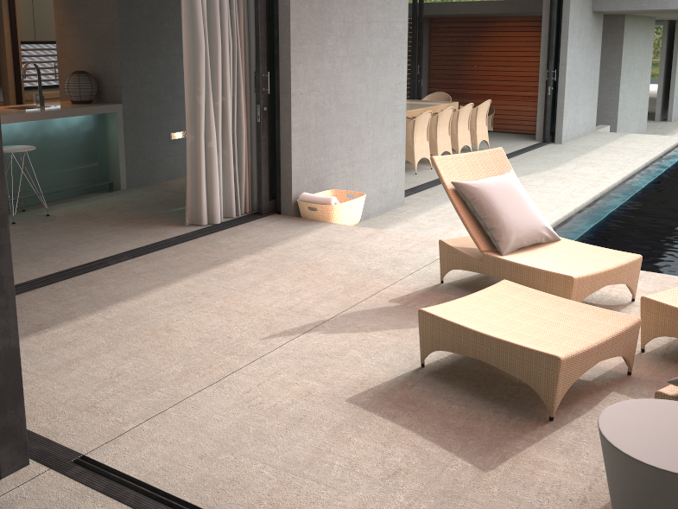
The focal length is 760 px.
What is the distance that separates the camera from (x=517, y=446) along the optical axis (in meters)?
3.11

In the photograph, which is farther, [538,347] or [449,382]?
[449,382]

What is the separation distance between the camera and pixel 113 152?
7.85 m

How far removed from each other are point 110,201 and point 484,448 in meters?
5.26

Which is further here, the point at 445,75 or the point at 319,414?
the point at 445,75

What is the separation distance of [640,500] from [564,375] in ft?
3.16

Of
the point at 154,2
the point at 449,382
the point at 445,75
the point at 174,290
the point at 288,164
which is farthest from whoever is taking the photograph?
the point at 445,75

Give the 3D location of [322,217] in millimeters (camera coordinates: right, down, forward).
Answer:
(-146, -329, 6724)

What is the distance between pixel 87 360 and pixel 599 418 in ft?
8.14

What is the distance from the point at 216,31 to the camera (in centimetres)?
617

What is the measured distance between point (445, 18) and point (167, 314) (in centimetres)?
1616

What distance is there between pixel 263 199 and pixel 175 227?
0.87m

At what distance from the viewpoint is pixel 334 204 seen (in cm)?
672

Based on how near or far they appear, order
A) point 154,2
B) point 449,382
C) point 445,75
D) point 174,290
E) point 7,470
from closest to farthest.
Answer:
point 7,470, point 449,382, point 174,290, point 154,2, point 445,75

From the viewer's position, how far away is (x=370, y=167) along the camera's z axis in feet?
26.1

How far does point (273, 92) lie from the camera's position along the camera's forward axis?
6.72m

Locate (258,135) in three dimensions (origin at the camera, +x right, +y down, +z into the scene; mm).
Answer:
(-709, -1051, 6653)

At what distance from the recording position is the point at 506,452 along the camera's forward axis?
121 inches

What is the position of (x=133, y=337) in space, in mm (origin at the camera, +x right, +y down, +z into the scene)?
(-1112, 446, 4139)

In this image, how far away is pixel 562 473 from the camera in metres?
2.93

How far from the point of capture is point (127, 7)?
7.57m

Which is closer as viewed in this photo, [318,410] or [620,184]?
[318,410]

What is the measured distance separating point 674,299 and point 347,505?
2.16 meters
